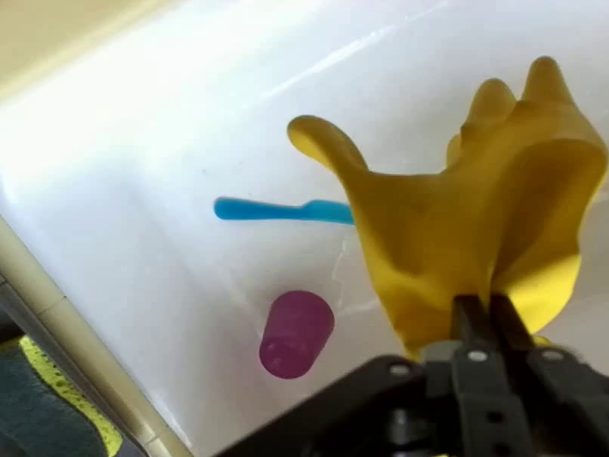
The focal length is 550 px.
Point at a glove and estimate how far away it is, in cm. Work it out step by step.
Location: (446, 227)
Edge pixels: (359, 238), (604, 178)
Size in pixels = sqrt((604 - 359)**2 + (238 - 178)**2) = 252 px
Physical size ~ 8.0 cm
Distance from the camera = focal length * physical size / size in pixels = 550 * 8.0 / 252 = 17.5 cm
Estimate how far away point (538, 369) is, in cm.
12.3
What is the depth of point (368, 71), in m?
0.533
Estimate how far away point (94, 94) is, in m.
0.481
